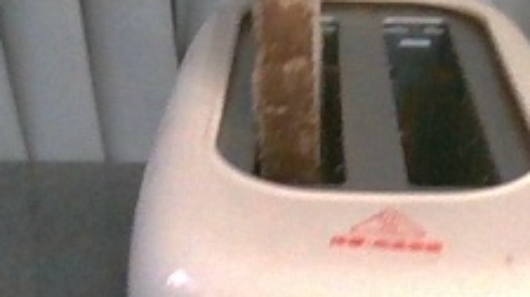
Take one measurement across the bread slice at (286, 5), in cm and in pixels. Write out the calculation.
Actual size ≈ 1.8 cm
Endpoints: (253, 5), (319, 5)
Size in the image = 319 - 253 = 66 px
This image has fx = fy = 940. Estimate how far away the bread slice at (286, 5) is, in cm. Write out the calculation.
Distance = focal length × actual size / size in the image = 940 × 1.8 / 66 = 25.6 cm
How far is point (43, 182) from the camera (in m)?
0.574
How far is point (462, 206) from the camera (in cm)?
22.6
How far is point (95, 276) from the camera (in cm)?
48.7
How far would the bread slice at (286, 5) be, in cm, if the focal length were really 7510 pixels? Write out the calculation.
Distance = focal length × actual size / size in the image = 7510 × 1.8 / 66 = 204.8 cm
